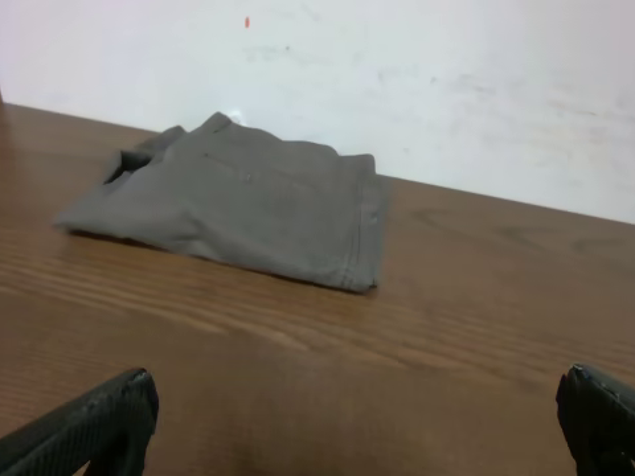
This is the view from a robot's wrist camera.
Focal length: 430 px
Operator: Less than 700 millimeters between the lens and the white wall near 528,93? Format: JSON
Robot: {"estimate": true}
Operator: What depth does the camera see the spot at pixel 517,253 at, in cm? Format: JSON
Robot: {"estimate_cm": 47.8}
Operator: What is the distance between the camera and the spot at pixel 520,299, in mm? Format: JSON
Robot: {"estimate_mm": 405}
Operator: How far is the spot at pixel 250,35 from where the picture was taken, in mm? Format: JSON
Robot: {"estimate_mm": 550}
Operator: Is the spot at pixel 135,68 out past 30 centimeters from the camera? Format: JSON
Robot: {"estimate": true}
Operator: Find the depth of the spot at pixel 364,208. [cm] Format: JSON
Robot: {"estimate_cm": 48.3}
